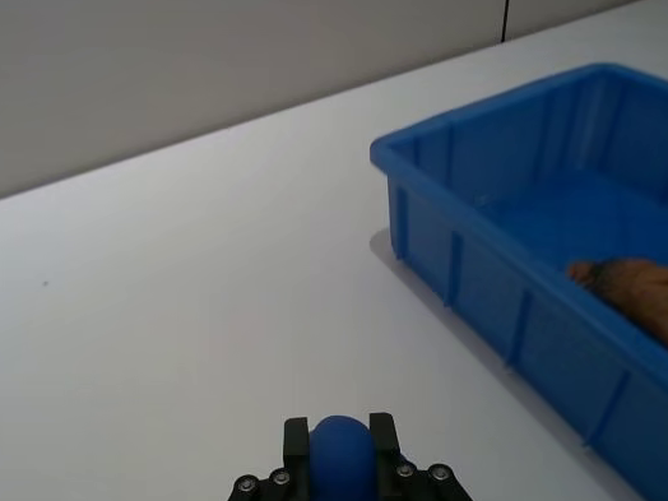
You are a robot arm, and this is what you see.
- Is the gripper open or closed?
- Closed around a blue object
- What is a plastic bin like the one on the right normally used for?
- Storing or carrying items
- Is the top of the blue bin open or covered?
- The top of the blue bin is open.
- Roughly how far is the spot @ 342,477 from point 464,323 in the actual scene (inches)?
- 5.1 in.
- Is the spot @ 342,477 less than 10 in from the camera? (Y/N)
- Y.
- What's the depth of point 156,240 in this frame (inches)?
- 12.8 in.
